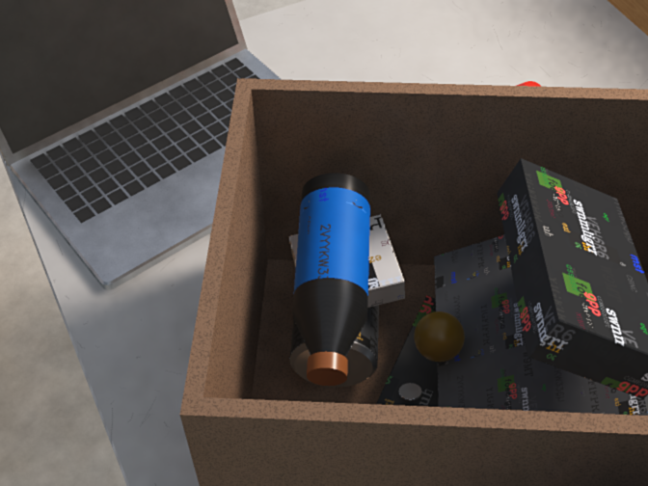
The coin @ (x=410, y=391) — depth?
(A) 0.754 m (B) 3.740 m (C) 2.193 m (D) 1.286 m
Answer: (A) 0.754 m
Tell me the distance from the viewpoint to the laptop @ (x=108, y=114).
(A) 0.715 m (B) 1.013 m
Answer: (B) 1.013 m
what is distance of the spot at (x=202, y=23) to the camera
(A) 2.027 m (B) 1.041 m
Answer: (B) 1.041 m
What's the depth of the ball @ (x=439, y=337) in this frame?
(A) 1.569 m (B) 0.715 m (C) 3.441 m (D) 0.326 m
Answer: (B) 0.715 m
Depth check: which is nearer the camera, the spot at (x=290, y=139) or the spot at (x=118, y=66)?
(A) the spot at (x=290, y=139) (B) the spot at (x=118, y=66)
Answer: (A) the spot at (x=290, y=139)
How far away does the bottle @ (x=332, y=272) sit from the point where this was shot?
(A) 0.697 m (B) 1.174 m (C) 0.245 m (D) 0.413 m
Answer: (A) 0.697 m
